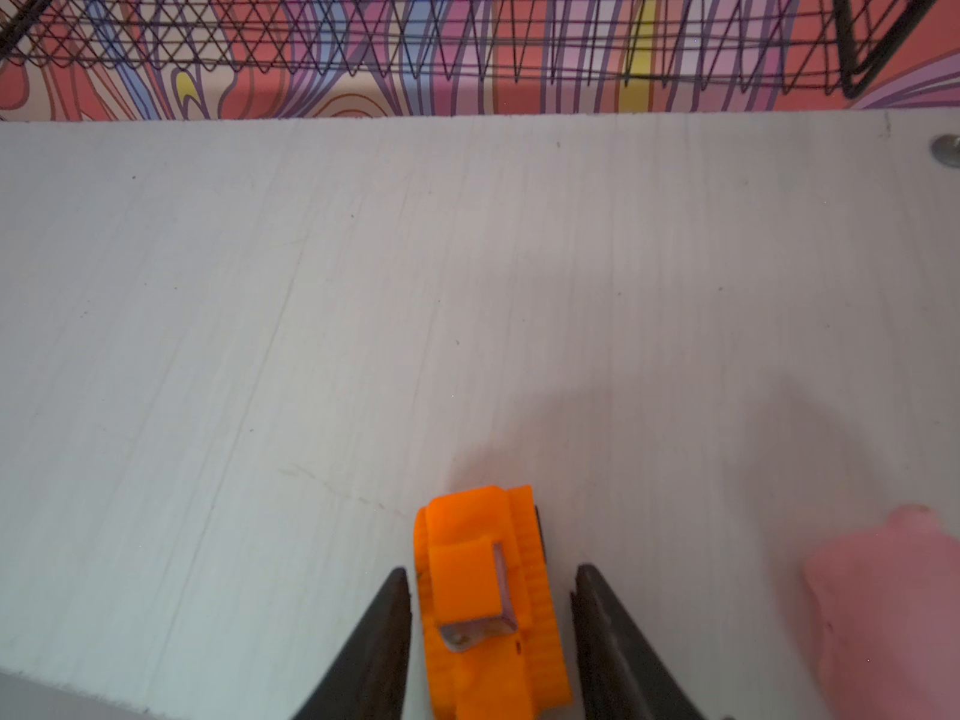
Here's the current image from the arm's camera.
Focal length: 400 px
Tell me whether the pink toy seen at 931,612 is left or right of the end effector. Reply in plain English.
Right, judging by the image.
Would you say the orange car seen at 488,598 is less than 2 in from the gripper's fingertips?
yes
